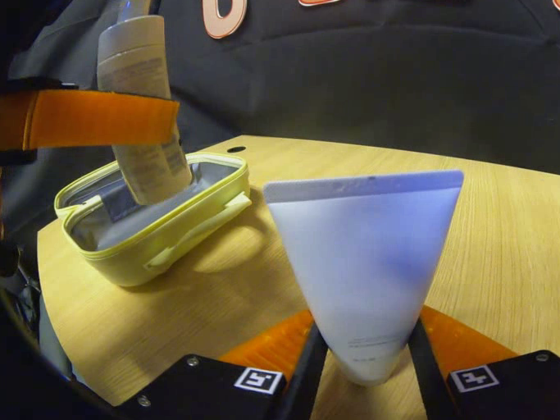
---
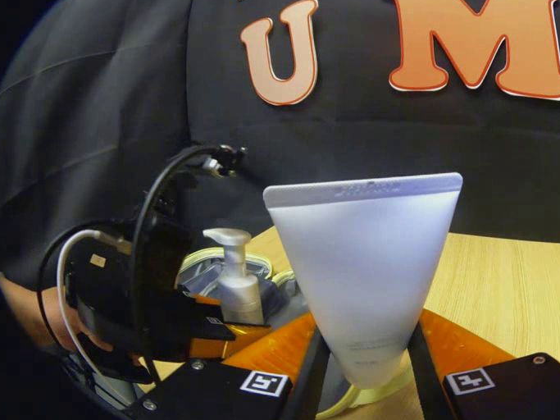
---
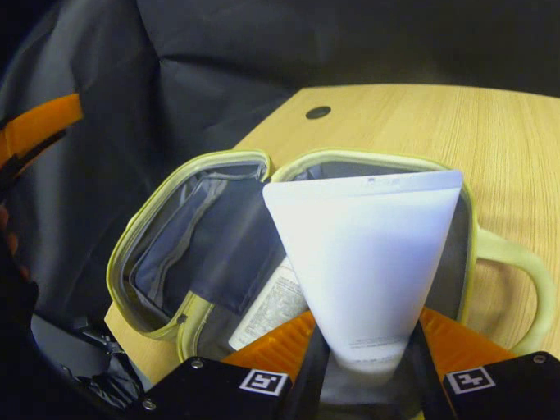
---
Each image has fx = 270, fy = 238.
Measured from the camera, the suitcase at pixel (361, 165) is 27 centimeters away.
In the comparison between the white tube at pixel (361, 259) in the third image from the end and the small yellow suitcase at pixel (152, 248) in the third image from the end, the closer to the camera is the white tube.
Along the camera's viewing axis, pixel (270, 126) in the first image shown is 72 centimeters out.
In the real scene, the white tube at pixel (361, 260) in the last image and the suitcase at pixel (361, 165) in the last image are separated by 21 centimeters, point to point.
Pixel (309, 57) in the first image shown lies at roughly 49 centimeters from the camera.
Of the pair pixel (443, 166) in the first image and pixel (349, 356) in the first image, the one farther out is pixel (443, 166) in the first image.
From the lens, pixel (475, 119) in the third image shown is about 31 centimeters away.
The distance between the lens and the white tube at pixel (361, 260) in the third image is 8 centimeters.
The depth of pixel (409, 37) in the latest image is 31 centimeters.
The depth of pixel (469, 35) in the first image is 26 centimeters.
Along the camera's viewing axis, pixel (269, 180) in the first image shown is 50 centimeters out.
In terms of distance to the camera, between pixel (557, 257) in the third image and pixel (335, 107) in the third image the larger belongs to pixel (335, 107) in the third image.
